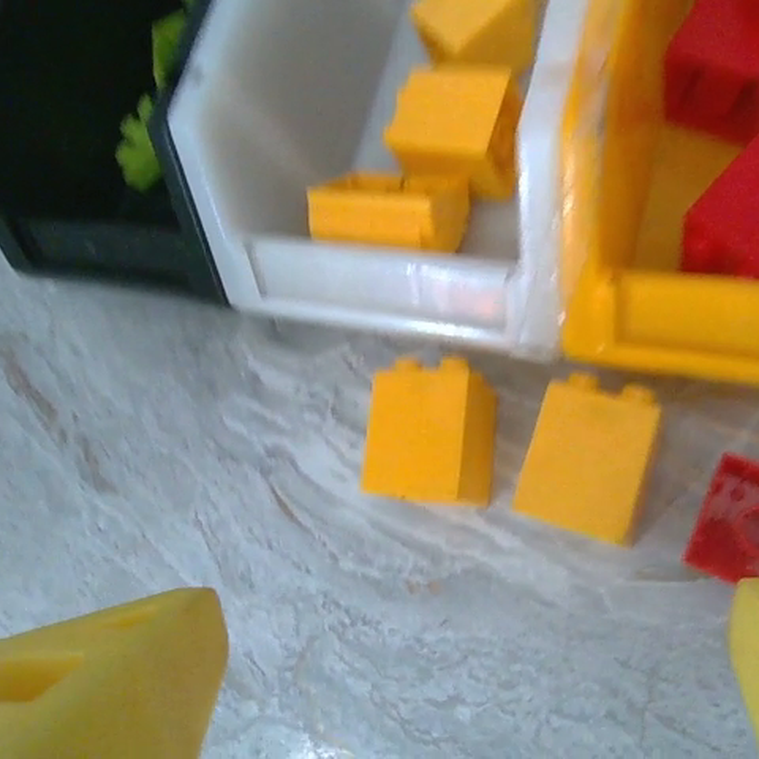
Quick one: in the image, is the white rectangular plastic bin at 283,103 right of the orange-yellow plastic brick at 430,435 or left of it?
Answer: left
With respect to the white rectangular plastic bin at 283,103, does the orange-yellow plastic brick at 430,435 appear down or up in the frame?
Answer: down
